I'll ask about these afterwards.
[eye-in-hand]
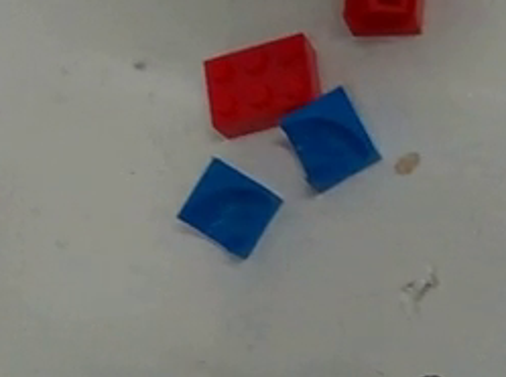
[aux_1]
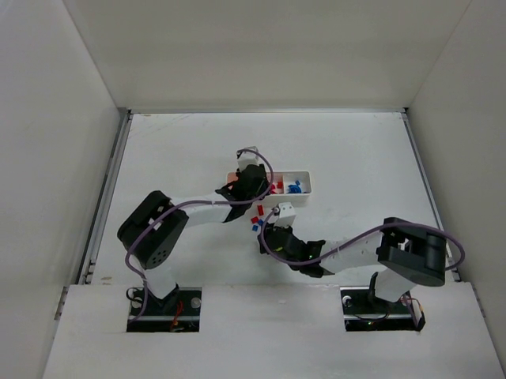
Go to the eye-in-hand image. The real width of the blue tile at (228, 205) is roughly 0.018 m.
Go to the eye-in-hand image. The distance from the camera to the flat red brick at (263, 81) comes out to 0.173 m.
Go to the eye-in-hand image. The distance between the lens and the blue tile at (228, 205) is 0.173 m.
